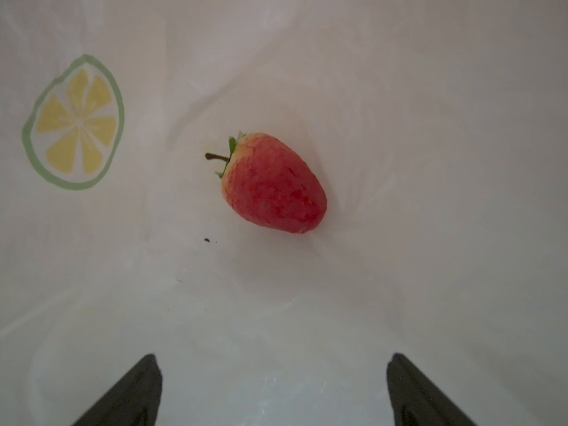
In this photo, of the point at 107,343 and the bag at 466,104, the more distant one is the point at 107,343.
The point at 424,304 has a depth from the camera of 163 mm.
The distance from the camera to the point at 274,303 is 193 mm.
